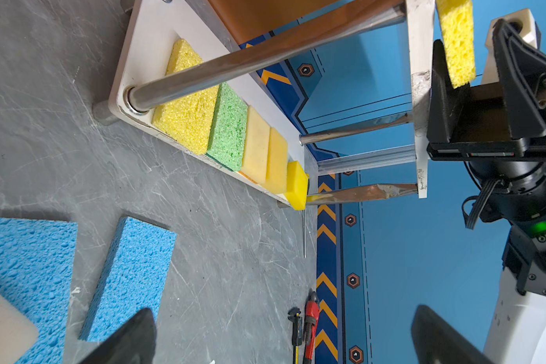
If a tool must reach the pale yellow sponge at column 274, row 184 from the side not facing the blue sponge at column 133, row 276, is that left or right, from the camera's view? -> right
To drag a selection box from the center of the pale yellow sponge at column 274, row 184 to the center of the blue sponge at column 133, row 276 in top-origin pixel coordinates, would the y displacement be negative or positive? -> positive
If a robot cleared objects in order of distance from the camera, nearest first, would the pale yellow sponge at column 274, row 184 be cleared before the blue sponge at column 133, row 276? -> no
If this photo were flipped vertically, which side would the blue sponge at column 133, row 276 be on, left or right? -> left
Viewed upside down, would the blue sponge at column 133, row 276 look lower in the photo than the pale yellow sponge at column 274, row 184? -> no
